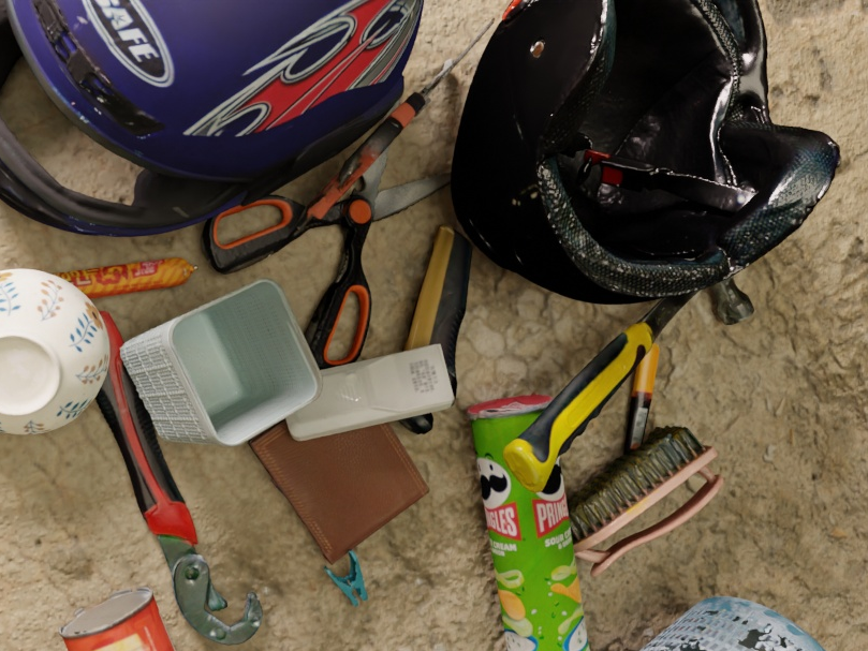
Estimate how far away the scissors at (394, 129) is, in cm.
71.0
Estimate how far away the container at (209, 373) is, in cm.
68.1
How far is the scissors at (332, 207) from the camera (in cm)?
76.3
